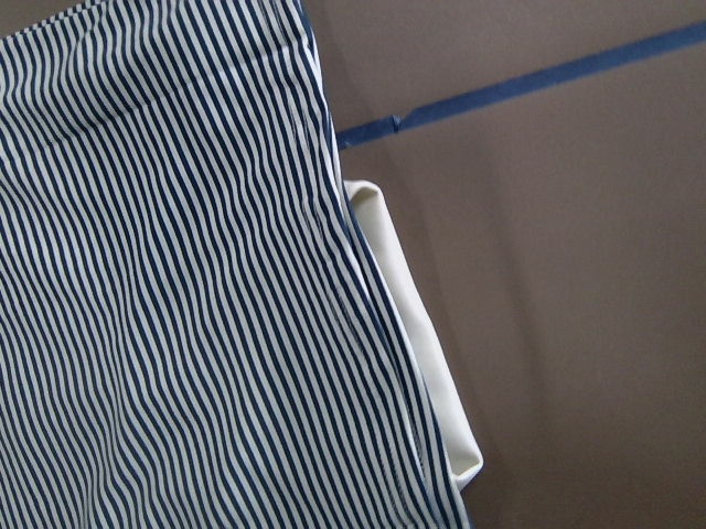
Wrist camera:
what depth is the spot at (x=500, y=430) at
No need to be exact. Roughly 0.27 meters.
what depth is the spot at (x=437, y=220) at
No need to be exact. Roughly 0.27 meters.
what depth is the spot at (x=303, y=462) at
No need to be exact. Roughly 0.27 meters.
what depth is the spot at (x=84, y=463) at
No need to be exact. Roughly 0.29 meters.
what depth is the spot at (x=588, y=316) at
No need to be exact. Roughly 0.26 meters.
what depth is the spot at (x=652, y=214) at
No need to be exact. Roughly 0.25 meters.
